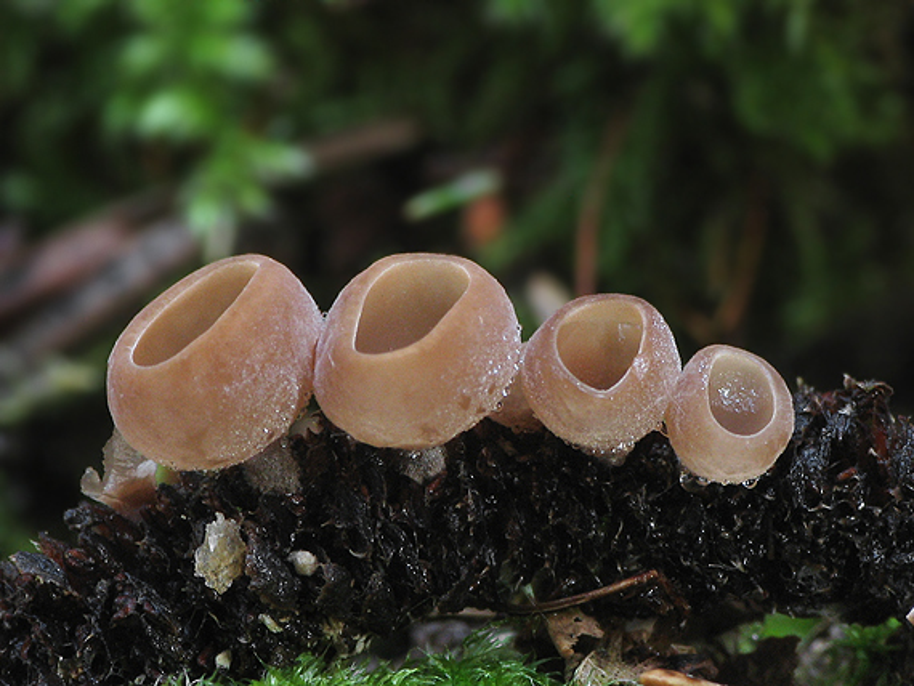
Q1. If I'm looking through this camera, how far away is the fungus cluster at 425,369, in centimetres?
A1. 5.8 centimetres

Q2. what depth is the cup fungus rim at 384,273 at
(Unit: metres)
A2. 0.061 metres

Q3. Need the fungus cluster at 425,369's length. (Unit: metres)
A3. 0.028 metres

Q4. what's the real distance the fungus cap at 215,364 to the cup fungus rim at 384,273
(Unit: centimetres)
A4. 0.8 centimetres

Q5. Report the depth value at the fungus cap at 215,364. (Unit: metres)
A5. 0.058 metres

